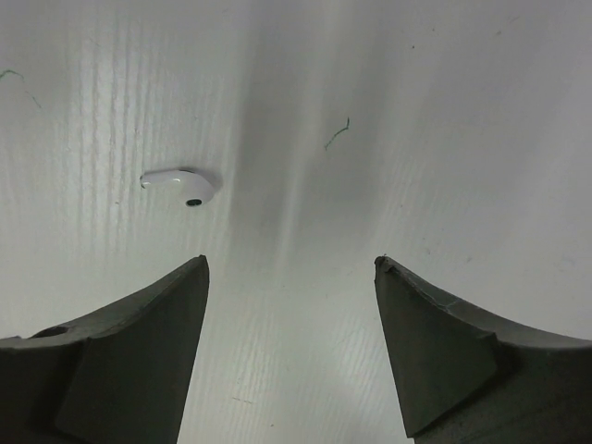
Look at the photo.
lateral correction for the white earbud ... left
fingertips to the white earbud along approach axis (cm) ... 4
